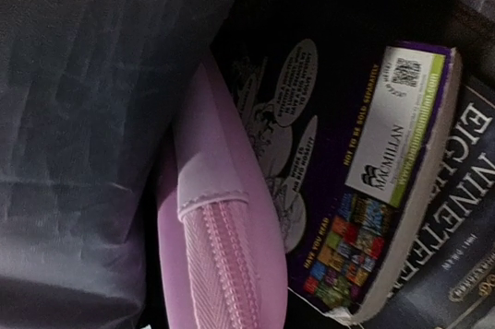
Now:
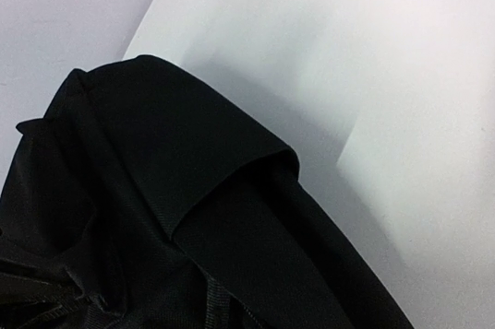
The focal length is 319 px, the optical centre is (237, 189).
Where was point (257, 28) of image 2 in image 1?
out of view
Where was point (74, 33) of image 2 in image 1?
out of view
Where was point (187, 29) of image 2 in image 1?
out of view
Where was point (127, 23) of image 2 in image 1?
out of view
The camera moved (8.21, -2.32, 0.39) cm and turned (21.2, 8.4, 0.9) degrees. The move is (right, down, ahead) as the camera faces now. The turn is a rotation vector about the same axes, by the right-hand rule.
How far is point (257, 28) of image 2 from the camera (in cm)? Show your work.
Same point in image 1: out of view, so can't triangulate
Estimated depth ≈ 25.1 cm
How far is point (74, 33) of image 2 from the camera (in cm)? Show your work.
Same point in image 1: out of view, so can't triangulate
Estimated depth ≈ 44.7 cm
